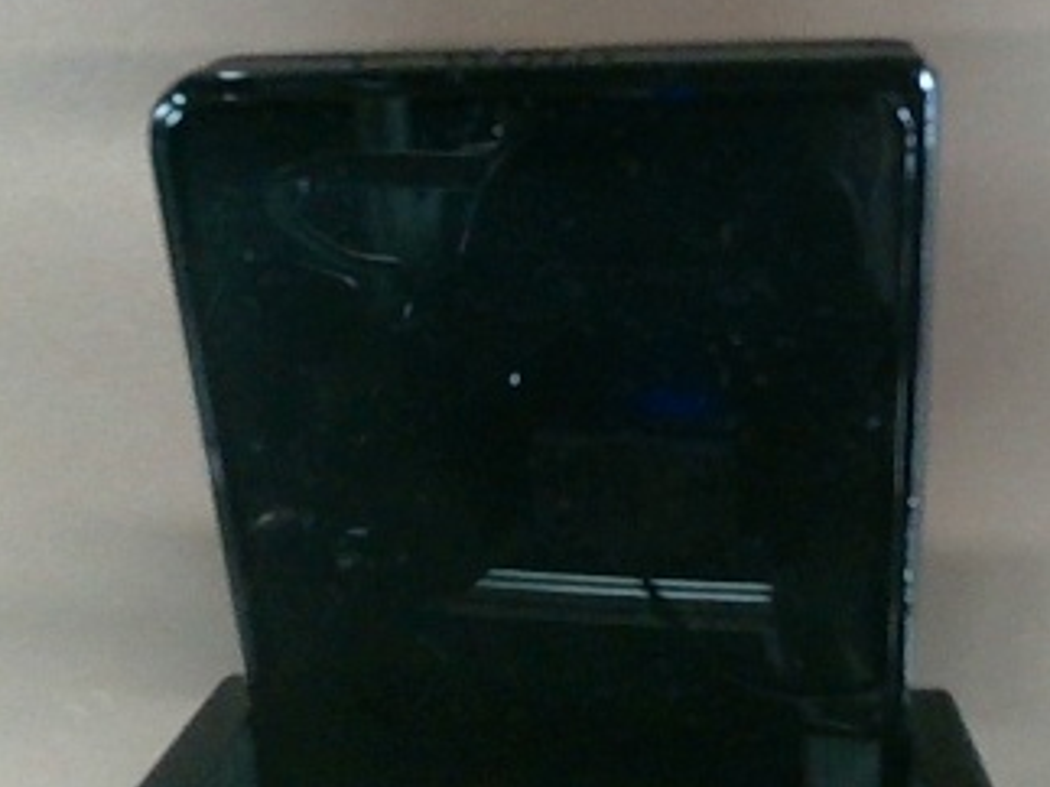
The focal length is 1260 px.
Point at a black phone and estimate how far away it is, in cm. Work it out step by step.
Location: (554, 326)
Edges: (225, 546), (911, 535)
Apparent span = sqrt((911 - 225)**2 + (546 - 535)**2) = 686 px
Real span ~ 6.9 cm
Distance from the camera = focal length * real span / apparent span = 1260 * 6.9 / 686 = 12.7 cm
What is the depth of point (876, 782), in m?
0.132
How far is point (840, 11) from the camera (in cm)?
14.7
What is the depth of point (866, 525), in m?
0.122
